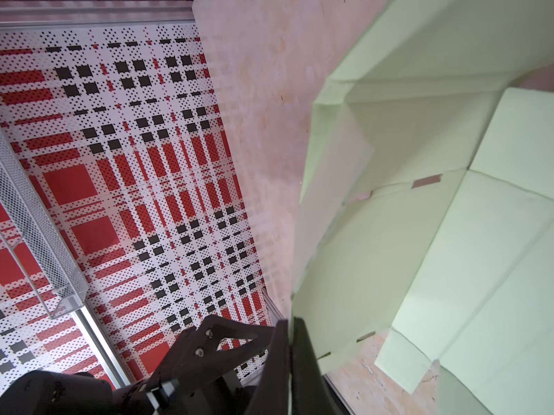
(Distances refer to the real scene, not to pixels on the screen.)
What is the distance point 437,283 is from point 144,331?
2.352ft

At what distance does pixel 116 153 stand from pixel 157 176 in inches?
3.65

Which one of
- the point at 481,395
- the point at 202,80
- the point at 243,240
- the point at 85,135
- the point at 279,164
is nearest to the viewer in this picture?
the point at 481,395

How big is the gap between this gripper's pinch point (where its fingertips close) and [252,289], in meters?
0.70

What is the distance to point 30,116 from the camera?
1.537 feet

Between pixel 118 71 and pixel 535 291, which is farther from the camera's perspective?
pixel 118 71

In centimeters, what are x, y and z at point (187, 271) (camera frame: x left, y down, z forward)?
(24.6, 16.7, 66.1)

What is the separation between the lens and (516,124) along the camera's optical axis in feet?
0.33

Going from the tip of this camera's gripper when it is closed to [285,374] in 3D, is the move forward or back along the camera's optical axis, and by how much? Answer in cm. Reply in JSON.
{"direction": "back", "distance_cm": 2.9}

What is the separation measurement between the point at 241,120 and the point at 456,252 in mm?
393

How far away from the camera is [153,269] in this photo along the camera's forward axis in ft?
2.04

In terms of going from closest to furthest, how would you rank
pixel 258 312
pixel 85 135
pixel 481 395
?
pixel 481 395
pixel 85 135
pixel 258 312

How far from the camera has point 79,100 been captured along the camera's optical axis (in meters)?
0.49

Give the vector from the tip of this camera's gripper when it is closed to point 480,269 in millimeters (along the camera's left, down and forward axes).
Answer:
(-117, -14, 38)

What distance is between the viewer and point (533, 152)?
0.10m

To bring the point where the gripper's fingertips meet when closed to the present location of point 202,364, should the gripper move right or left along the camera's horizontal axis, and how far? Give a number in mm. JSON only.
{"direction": "left", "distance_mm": 60}

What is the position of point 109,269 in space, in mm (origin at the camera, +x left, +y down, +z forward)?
(399, 138, 578)

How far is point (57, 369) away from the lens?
1.873 feet

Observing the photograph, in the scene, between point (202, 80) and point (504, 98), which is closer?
point (504, 98)

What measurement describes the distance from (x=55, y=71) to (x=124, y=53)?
0.419 feet

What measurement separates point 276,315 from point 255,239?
0.757ft

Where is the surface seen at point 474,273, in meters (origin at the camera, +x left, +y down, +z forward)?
(-0.120, 0.038, 0.137)

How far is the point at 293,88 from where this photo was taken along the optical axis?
260 mm

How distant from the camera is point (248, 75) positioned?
352 mm

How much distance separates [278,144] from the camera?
0.34 m

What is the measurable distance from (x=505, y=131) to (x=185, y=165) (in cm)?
61.0

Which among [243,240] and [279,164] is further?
[243,240]
